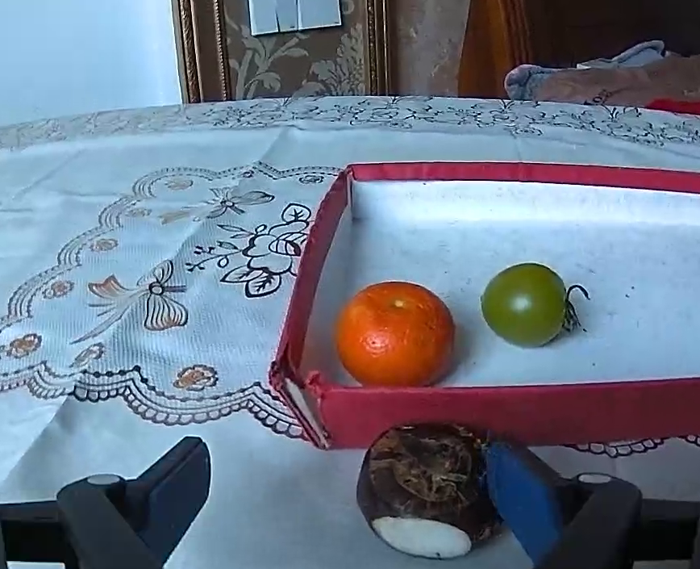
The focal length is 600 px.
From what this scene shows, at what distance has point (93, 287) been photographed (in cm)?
31.1

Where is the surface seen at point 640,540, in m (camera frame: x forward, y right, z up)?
(0.085, 0.048, -0.042)

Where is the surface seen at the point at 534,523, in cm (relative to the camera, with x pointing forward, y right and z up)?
(10.4, 3.5, -4.5)

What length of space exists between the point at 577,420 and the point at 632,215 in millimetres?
205

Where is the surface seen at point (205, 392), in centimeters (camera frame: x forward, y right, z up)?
(23.3, -5.8, -4.3)

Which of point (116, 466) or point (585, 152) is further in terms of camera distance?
point (585, 152)

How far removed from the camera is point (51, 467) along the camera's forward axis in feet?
0.623

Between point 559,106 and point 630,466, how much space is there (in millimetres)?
548

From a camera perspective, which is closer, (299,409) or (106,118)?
(299,409)

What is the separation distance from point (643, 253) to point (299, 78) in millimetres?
846

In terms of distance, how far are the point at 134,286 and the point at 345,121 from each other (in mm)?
332

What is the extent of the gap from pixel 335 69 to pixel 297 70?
0.079m

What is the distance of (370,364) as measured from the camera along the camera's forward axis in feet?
0.687

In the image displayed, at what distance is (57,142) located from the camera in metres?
0.589

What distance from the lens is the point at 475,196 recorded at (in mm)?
349

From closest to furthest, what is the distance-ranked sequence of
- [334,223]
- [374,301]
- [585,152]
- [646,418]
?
[646,418]
[374,301]
[334,223]
[585,152]

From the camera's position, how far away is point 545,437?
7.67 inches

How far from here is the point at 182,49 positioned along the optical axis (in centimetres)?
88.5

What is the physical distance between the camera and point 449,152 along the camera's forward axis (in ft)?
1.574

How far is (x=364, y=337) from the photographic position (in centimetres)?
21.1

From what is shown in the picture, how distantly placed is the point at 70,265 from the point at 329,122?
1.052 ft

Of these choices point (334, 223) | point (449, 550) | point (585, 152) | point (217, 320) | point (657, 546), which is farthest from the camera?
point (585, 152)

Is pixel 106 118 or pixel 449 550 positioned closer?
pixel 449 550
